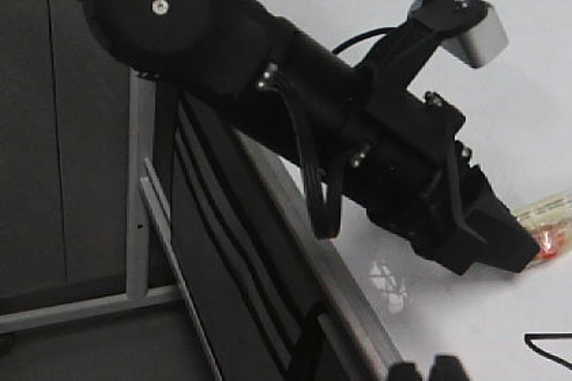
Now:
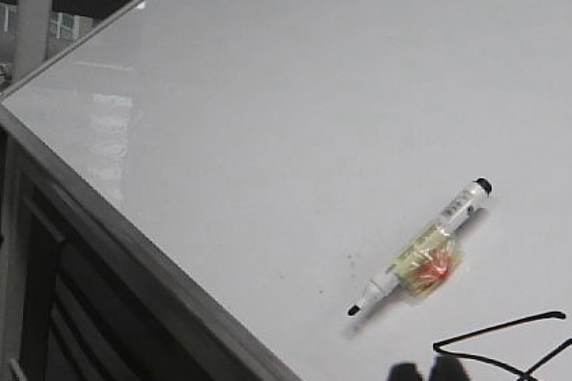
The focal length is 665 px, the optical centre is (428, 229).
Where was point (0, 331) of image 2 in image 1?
[135, 131]
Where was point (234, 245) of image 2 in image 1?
hidden
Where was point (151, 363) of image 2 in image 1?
[259, 227]
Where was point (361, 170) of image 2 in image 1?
[483, 87]
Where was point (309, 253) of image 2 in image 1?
hidden
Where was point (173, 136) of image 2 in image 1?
out of view
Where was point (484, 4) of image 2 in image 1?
out of view
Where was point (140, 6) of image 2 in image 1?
out of view
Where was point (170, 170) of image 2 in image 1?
hidden
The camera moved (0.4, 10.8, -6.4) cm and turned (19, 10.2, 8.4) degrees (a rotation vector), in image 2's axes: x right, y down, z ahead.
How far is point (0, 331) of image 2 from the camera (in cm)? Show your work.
In image 1: (135, 131)
Lens distortion: too large to triangulate
Depth by eye ≈ 97.7 cm
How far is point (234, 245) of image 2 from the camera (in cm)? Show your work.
In image 1: hidden, so can't triangulate
Depth by eye ≈ 53.1 cm
